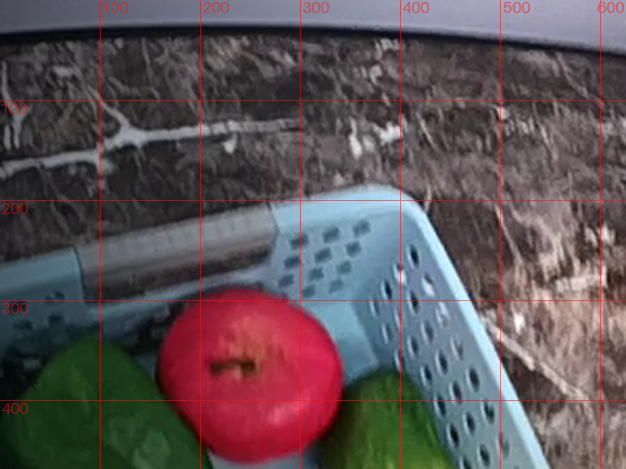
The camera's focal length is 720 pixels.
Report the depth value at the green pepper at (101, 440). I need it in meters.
~0.241 metres
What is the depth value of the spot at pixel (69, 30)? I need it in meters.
~0.456 metres
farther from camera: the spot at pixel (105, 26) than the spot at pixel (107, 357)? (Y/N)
Y
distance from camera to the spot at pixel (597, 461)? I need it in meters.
~0.359 metres
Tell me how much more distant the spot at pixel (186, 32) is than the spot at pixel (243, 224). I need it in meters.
~0.178 metres
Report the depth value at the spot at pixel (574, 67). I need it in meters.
~0.547 metres
